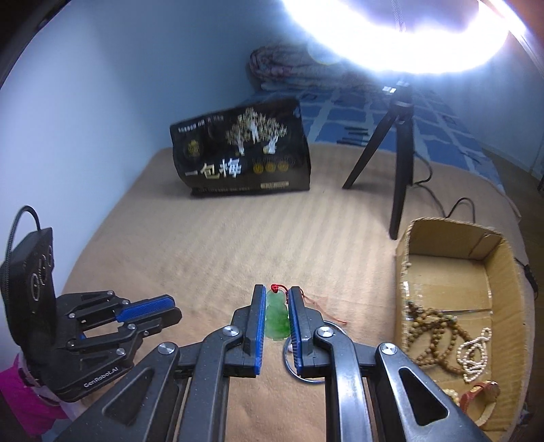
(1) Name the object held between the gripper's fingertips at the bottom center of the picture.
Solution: A green pendant on a red cord
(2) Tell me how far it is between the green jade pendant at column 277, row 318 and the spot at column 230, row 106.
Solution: 96.5 centimetres.
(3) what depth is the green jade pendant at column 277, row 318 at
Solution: 12.7 centimetres.
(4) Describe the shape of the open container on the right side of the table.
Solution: It is a rectangular open-topped box.
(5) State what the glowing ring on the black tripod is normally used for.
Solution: Lighting up a scene
